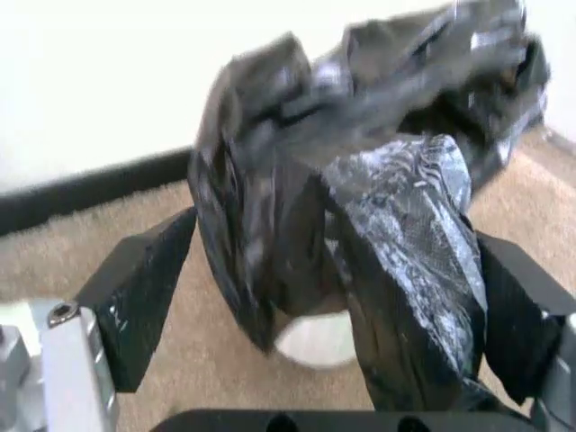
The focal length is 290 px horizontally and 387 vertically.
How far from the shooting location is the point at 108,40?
15.43 inches

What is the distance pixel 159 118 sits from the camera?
0.480 metres

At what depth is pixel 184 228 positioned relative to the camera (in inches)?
4.44

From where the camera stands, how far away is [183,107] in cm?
49.2

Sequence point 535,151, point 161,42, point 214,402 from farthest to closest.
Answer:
point 535,151
point 161,42
point 214,402

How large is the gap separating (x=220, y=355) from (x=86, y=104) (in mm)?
330

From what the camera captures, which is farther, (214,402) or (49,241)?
(49,241)

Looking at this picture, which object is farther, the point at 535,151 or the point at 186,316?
the point at 535,151

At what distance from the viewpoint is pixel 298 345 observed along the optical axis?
37.9cm

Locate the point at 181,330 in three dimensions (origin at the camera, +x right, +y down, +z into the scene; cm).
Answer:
(-14.1, 11.2, 38.5)

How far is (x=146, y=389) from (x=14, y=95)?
329mm

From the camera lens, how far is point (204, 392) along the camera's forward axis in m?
0.343

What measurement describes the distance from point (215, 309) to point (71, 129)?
29.0cm

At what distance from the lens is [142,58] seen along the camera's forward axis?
42.5 centimetres

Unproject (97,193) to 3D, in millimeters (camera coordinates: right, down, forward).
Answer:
(-315, -32, 479)

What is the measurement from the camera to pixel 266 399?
1.140 ft

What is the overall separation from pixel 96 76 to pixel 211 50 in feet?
0.556
